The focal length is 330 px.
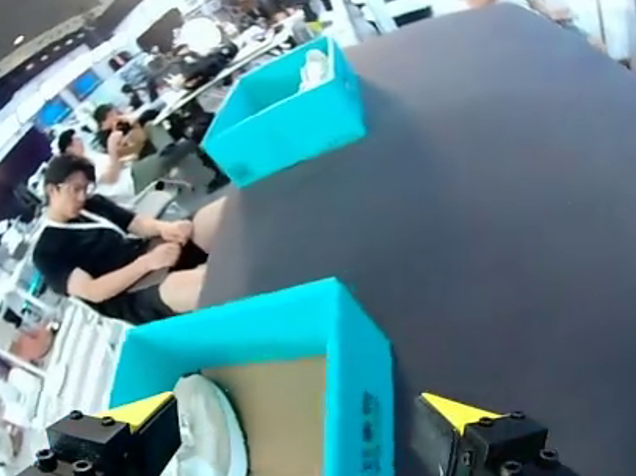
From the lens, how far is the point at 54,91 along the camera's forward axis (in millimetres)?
4388

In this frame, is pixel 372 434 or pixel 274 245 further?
pixel 274 245

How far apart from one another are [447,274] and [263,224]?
346 millimetres

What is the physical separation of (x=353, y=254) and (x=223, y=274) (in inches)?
9.72

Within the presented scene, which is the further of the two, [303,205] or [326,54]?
[326,54]

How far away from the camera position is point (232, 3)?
442.4cm

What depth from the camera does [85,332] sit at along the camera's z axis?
2.446 metres

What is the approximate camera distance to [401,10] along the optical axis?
2836 millimetres

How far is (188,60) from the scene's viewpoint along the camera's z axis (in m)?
2.333

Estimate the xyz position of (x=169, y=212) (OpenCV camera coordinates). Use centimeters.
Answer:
(-87.7, -17.0, 183.9)

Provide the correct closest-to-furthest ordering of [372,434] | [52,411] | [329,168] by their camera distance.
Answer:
[372,434] → [329,168] → [52,411]

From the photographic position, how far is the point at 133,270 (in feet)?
3.466

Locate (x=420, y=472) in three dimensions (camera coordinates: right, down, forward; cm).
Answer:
(10.2, 21.8, 24.6)

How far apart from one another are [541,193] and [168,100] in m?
2.772

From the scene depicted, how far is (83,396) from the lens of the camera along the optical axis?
189.1cm

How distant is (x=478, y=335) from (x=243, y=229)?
45.4 cm

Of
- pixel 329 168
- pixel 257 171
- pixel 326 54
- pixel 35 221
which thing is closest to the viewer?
pixel 329 168

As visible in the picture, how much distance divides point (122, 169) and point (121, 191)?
0.590 ft

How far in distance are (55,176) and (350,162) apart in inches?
44.45

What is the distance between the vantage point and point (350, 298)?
0.900ft

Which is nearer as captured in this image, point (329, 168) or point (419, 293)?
point (419, 293)

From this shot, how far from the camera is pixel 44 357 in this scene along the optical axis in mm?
2764

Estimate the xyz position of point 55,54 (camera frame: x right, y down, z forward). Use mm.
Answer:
(-5201, -4021, 4390)
